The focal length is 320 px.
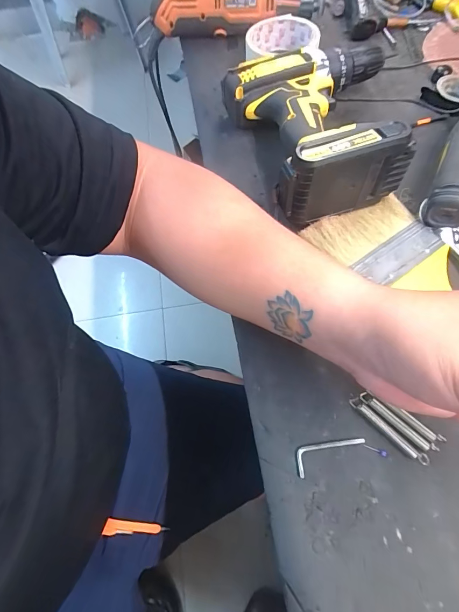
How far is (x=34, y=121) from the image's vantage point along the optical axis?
21.5 cm

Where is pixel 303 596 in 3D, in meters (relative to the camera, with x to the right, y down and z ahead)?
(0.050, 0.195, 0.222)

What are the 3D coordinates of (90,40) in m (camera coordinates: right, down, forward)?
(-0.814, -1.555, 1.786)

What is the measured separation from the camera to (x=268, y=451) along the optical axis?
0.255 m

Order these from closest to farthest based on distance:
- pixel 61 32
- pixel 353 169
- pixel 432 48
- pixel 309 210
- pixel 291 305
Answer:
pixel 291 305, pixel 353 169, pixel 309 210, pixel 432 48, pixel 61 32

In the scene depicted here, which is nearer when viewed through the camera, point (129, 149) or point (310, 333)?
point (310, 333)

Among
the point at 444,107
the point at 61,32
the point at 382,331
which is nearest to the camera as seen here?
the point at 382,331

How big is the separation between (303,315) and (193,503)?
17.03 inches

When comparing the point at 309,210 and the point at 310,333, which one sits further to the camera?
the point at 309,210

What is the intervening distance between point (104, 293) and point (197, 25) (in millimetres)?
860

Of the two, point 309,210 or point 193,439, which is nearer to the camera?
point 309,210

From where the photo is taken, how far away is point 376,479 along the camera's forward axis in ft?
0.794

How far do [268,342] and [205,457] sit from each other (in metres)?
0.349

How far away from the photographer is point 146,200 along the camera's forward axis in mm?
269

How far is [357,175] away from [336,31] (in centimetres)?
35.6

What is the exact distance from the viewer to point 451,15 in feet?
1.415

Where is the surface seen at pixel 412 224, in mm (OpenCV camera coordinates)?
(175, -78, 302)

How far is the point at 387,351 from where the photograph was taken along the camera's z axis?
0.561 ft

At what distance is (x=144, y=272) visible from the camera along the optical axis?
3.597 ft

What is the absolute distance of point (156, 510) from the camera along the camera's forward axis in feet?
1.354

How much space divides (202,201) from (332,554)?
273mm

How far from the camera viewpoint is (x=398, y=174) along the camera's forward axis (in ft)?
0.945
